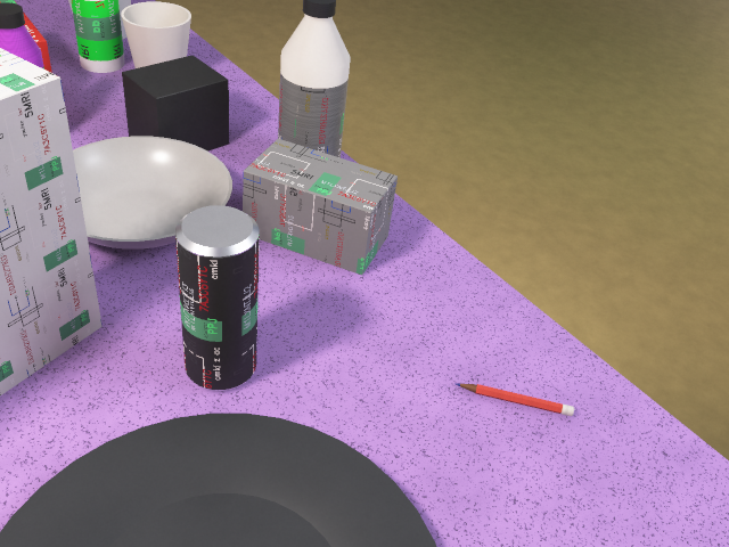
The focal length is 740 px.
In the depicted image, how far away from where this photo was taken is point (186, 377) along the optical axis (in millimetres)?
547

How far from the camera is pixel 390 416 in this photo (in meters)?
0.540

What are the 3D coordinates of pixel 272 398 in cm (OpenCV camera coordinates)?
(-6.7, 9.2, 54.1)

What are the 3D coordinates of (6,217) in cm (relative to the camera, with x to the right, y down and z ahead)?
(-22.0, -3.5, 45.3)

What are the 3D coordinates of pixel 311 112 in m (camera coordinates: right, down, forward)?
(-0.051, -0.155, 0.707)

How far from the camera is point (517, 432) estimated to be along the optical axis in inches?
21.33

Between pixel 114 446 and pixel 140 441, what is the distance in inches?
0.64

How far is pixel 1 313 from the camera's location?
484 millimetres

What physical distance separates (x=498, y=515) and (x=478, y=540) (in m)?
0.024

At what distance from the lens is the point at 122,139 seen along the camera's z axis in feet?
2.357

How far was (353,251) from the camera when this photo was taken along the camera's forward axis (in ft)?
2.116

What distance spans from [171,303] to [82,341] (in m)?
0.075

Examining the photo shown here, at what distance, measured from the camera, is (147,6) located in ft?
2.874

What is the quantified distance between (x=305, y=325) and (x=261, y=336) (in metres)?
0.038

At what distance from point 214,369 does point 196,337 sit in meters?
0.030

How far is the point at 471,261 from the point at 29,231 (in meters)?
0.384

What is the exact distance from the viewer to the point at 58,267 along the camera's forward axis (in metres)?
0.509

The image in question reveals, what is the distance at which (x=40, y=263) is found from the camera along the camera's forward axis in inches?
19.43
